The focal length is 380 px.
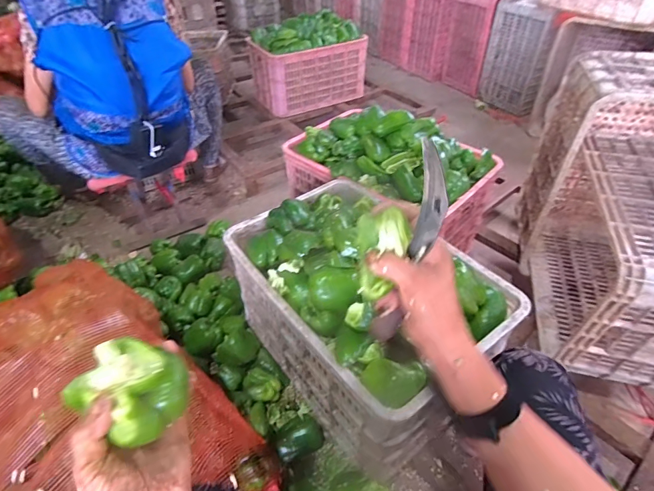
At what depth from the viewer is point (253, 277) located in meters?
0.702

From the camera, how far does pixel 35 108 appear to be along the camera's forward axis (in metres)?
1.013

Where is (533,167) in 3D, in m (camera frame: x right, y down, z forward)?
(0.549, -0.208, 1.050)

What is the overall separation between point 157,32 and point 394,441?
1106 mm

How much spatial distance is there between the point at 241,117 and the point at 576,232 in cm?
160.1

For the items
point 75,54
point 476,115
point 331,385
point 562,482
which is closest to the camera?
point 562,482

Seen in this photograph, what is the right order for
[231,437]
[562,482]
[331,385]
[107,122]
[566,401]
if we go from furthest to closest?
[107,122]
[231,437]
[331,385]
[566,401]
[562,482]

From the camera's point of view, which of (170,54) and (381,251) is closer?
(381,251)

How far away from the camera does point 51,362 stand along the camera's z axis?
2.032 feet

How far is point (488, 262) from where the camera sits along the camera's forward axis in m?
1.190

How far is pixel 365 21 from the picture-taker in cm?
221.4

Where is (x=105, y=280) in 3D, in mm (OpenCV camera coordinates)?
(-531, 84, 894)

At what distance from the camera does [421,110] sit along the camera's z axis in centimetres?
165.5

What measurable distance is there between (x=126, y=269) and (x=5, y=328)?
399 mm

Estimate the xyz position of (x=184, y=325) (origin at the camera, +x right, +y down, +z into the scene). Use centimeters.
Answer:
(-36.3, 20.3, 96.2)

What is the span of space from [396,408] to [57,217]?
59.51 inches

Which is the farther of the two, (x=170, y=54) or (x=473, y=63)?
(x=473, y=63)

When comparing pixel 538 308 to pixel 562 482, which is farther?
pixel 538 308

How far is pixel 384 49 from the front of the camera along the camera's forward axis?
7.137 ft

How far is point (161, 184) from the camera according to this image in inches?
52.60

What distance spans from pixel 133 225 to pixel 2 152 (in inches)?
28.53

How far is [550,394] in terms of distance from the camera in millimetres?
476

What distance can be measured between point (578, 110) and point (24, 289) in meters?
1.479
